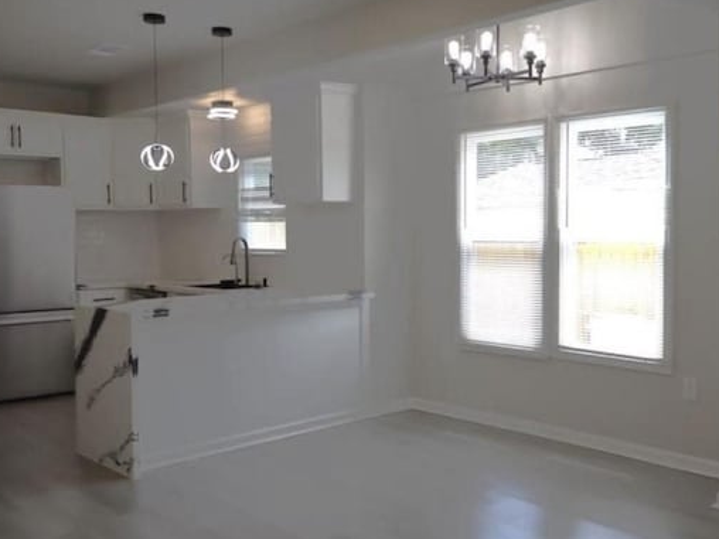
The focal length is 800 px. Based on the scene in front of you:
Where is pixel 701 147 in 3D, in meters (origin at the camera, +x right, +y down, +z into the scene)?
(1.94, -0.69, 4.50)

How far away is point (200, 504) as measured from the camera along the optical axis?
4.08 metres

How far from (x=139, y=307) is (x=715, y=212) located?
332cm

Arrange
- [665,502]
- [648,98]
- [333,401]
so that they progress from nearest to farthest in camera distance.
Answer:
[665,502] < [648,98] < [333,401]

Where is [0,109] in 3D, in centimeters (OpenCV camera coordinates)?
(-304, -136, 691)

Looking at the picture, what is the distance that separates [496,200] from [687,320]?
1.60m

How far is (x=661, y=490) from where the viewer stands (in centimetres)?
419

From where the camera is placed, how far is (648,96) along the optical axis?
15.4 feet

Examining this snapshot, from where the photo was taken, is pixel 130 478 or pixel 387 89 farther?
pixel 387 89

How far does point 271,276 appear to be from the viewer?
6.95 m

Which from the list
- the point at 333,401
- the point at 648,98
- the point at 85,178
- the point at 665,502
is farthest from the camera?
the point at 85,178

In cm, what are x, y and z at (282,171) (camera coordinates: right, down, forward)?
(-59, -74, 613)

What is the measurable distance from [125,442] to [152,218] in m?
3.93

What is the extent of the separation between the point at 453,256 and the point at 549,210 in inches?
37.2

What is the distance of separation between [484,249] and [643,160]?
4.47ft

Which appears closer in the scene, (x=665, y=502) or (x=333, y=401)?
(x=665, y=502)

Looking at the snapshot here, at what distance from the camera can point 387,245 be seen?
608 centimetres

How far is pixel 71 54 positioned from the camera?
6204 millimetres

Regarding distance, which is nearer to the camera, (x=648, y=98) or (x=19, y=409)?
(x=648, y=98)

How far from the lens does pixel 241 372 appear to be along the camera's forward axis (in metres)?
5.12

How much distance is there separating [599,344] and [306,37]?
2.74m

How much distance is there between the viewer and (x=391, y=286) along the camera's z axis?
20.1ft

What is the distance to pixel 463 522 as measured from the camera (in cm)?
377
